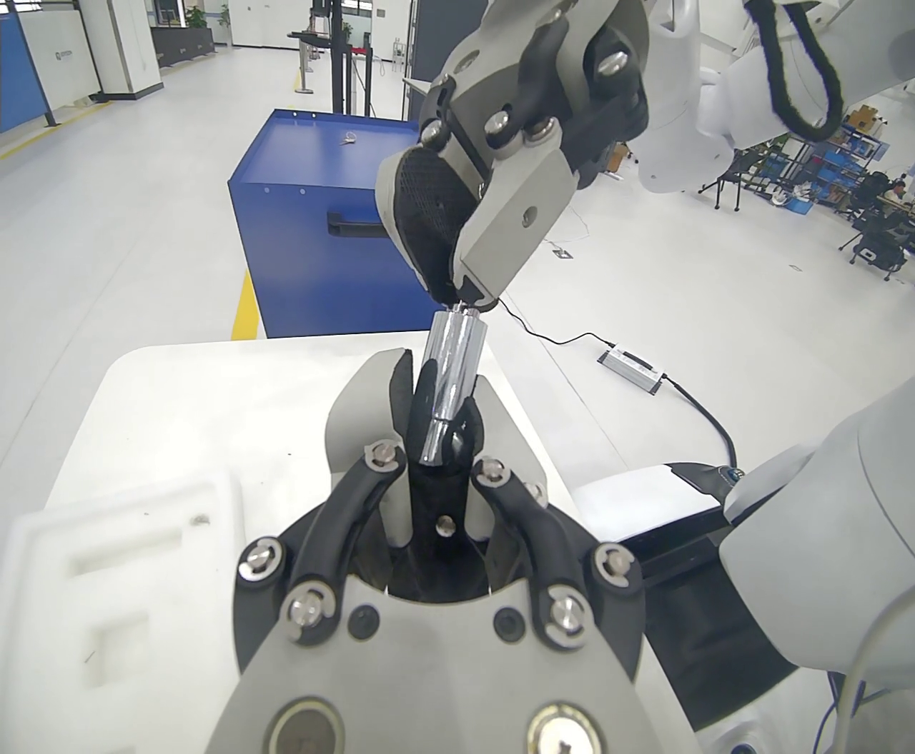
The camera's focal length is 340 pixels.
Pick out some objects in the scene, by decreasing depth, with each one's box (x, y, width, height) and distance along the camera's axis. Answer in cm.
silver power adapter: [598, 344, 65, 51]; 158.0 cm
blue metal cabinet: [229, 110, 211, 227]; 56.2 cm

